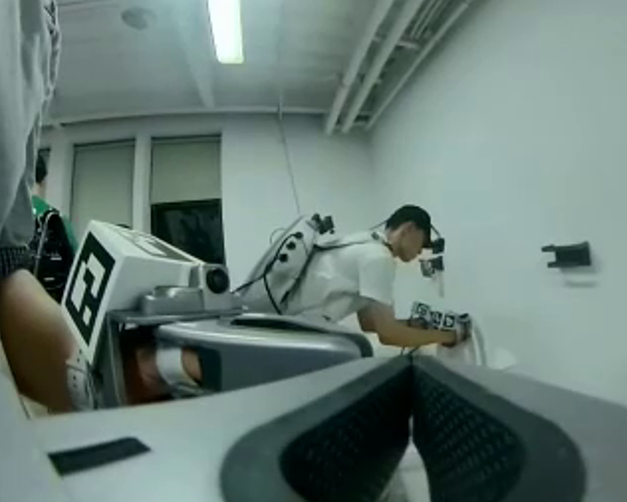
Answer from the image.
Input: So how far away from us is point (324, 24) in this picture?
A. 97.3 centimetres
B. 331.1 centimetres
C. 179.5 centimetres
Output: C.
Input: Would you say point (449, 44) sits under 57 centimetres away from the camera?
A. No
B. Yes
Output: A.
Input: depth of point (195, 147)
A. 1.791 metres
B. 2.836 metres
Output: B.
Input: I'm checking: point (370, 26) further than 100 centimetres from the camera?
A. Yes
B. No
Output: A.
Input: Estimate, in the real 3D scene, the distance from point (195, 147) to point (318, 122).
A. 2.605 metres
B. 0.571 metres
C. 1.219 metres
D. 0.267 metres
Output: C.
